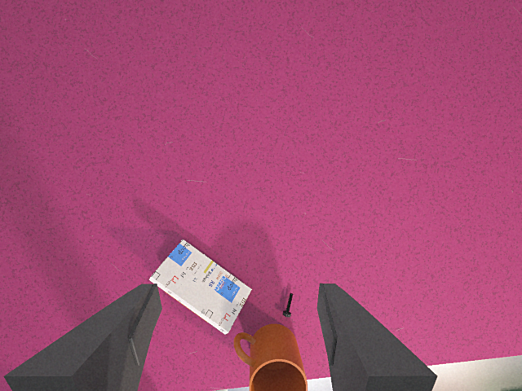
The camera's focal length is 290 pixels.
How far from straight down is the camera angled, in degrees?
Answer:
about 2°
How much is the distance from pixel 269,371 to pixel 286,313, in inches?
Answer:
about 4 inches
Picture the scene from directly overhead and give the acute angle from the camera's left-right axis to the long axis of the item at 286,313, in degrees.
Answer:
about 78°
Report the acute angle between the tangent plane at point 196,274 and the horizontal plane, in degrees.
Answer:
about 43°
